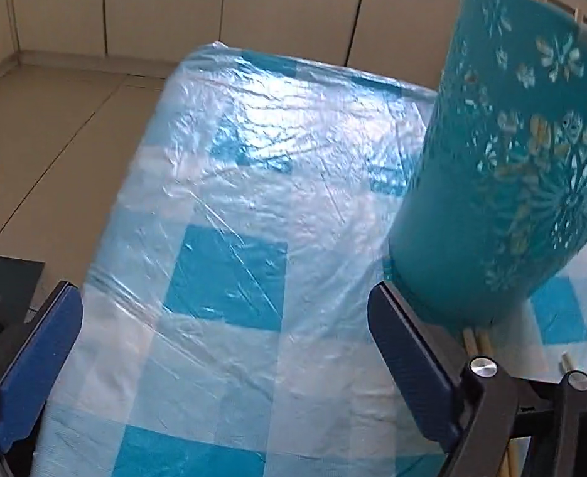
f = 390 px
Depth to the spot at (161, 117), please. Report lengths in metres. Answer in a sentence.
The range from the camera to the spot at (161, 117) is 0.26m.

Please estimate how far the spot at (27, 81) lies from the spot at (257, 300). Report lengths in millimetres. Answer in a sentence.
Taking depth into account, the spot at (27, 81) and the spot at (257, 300) are 1262mm apart.

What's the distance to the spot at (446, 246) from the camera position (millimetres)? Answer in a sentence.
The estimated depth of the spot at (446, 246) from the camera is 176mm.

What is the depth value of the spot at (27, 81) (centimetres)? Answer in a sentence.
Looking through the camera, the spot at (27, 81) is about 96cm away.

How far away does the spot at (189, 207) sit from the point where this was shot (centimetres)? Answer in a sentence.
From where the picture was taken, the spot at (189, 207) is about 21cm away.

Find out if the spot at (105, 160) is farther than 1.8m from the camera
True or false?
False

